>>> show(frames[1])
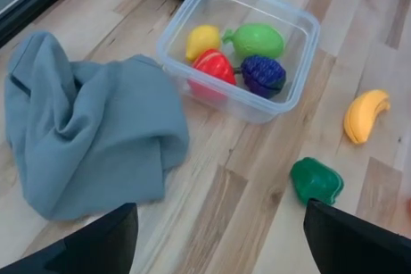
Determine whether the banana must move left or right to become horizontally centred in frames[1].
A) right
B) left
B) left

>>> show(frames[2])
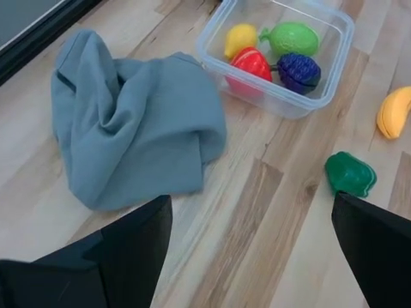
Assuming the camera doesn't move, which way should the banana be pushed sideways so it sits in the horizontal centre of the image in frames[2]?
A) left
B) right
A) left

